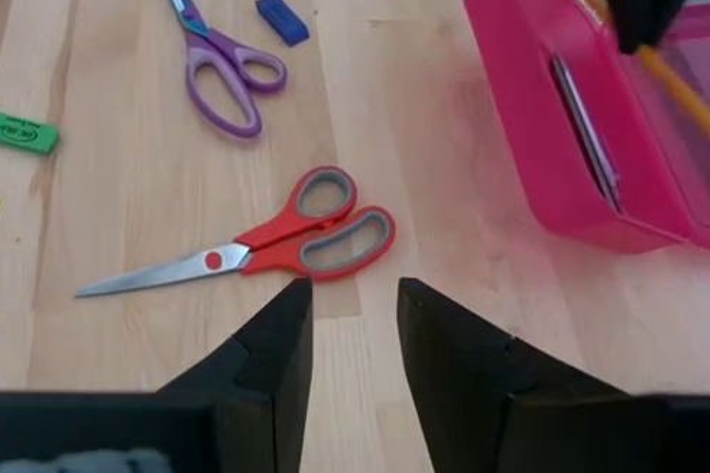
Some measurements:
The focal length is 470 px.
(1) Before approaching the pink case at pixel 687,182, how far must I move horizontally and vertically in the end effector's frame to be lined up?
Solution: right: 0.282 m; down: 0.046 m
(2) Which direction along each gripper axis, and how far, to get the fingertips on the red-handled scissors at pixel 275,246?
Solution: left: 0.031 m; down: 0.063 m; forward: 0.168 m
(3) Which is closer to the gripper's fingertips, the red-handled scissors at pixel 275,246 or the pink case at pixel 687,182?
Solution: red-handled scissors
